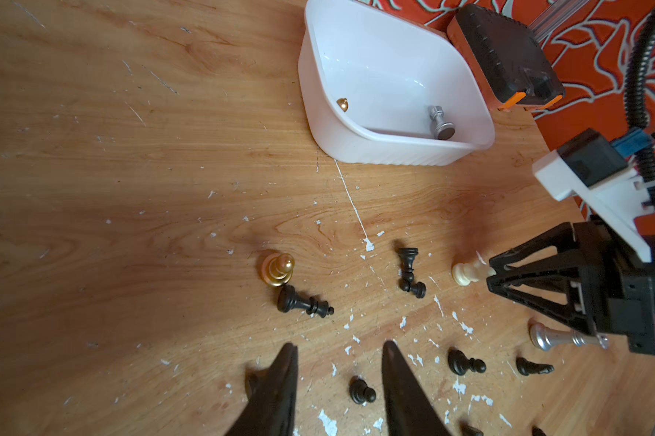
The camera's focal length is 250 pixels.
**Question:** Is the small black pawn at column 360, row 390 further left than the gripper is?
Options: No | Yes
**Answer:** No

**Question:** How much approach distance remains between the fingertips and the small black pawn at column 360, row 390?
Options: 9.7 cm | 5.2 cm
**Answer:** 5.2 cm

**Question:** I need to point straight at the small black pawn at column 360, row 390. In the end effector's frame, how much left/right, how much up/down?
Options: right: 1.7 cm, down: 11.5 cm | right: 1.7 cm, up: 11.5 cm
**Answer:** right: 1.7 cm, down: 11.5 cm

